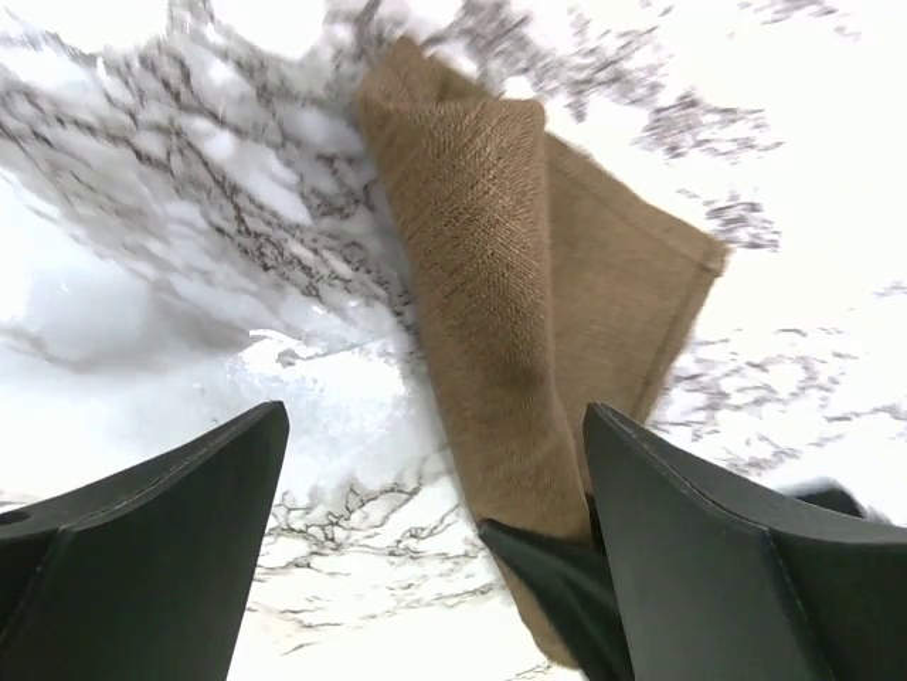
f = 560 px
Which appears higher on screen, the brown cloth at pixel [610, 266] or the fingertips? the brown cloth at pixel [610, 266]
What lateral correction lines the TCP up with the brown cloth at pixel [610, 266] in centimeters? right 6.9
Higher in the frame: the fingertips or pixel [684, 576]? the fingertips
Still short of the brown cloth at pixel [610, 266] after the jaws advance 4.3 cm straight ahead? yes
